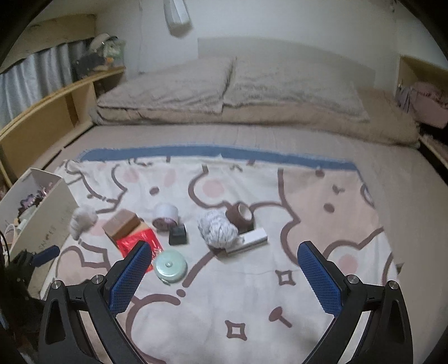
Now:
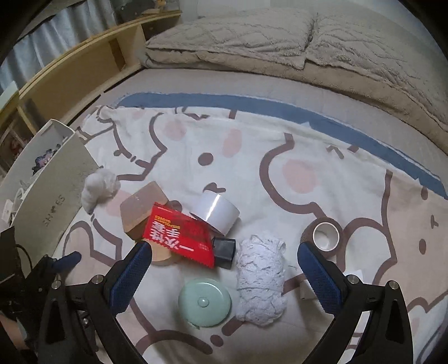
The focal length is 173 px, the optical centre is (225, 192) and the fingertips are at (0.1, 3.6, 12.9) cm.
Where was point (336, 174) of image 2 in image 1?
[237, 181]
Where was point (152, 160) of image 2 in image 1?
[118, 197]
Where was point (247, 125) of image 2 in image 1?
[178, 165]
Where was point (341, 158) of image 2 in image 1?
[240, 171]
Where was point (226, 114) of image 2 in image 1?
[164, 159]
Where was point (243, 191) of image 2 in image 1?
[179, 204]
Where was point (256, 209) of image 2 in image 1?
[188, 212]
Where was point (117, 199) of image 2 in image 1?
[98, 225]
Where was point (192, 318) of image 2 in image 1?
[163, 275]
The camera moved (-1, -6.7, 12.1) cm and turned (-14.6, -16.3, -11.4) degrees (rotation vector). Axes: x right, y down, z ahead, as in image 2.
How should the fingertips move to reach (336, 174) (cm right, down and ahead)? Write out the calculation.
Same point in image 1: (237, 181)
Lens distortion: too large to triangulate
Estimated depth: about 18.3 cm
Right of the camera: about 13.9 cm
Down from the camera: about -2.3 cm
From the fingertips = (right, down, depth) - fingertips = (13.9, -2.3, 18.3) - (0.1, 3.6, 12.9) = (13.8, -5.9, 5.4) cm
Between the fingers? no
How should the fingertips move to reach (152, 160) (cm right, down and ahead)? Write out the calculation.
Same point in image 1: (118, 197)
Lens distortion: too large to triangulate
Estimated depth: about 25.9 cm
Right of the camera: about -11.9 cm
Down from the camera: about -5.2 cm
From the fingertips = (right, down, depth) - fingertips = (-11.9, -5.2, 25.9) - (0.1, 3.6, 12.9) = (-12.0, -8.8, 13.0) cm
Between the fingers? no
